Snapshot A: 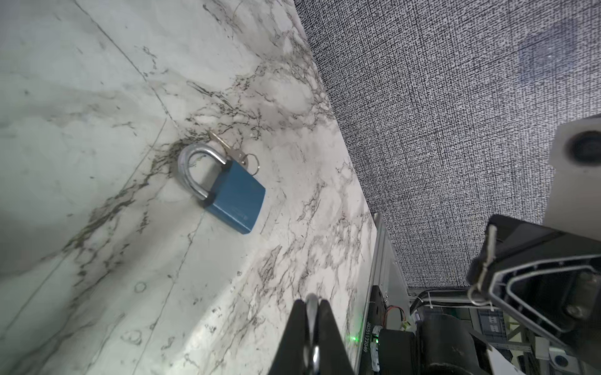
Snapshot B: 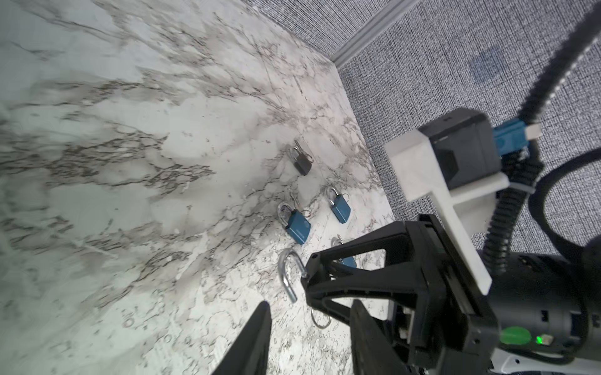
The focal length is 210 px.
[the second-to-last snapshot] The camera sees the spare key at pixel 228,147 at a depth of 18 cm.
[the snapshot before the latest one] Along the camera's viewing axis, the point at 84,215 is 10 cm out.
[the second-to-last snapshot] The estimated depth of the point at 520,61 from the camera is 35 cm.
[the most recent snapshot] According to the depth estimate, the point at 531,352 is 13 cm from the camera.
